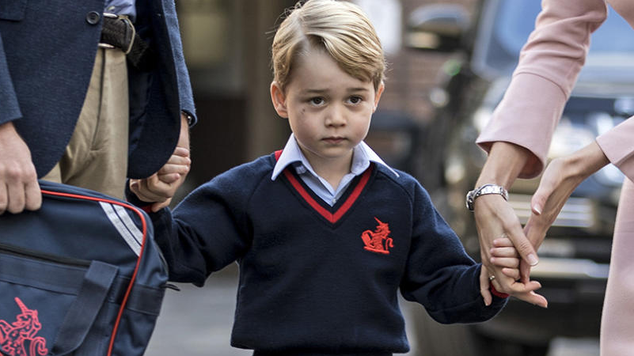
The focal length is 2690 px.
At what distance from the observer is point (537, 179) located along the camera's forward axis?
10.5 metres

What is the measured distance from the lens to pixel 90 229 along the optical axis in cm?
513

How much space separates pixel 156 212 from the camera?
567cm

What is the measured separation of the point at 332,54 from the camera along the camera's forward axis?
18.2 ft

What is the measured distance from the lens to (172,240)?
556 cm

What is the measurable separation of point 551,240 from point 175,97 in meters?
4.62

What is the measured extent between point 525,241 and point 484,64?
6.10 meters

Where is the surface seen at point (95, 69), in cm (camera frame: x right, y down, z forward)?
(-48, -23, 580)

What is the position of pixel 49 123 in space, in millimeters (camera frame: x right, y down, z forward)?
(-544, -110, 5474)

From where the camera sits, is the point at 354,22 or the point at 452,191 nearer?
the point at 354,22

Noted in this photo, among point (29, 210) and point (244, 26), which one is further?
point (244, 26)

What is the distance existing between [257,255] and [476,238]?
5052 mm

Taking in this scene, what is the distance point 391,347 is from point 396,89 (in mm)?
16720

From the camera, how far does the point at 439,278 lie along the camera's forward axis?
19.1ft

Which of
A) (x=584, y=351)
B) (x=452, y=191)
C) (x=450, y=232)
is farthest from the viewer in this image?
(x=584, y=351)

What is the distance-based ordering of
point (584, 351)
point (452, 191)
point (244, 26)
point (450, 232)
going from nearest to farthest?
point (450, 232) → point (452, 191) → point (584, 351) → point (244, 26)

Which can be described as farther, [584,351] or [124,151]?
[584,351]

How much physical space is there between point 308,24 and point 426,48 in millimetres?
7408

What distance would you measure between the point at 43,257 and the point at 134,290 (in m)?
0.19

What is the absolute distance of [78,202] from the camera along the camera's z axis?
16.9 feet

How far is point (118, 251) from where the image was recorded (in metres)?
5.12

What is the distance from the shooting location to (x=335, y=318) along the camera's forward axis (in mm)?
5571

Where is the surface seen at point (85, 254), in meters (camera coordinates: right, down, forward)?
(-0.44, 0.15, 5.14)
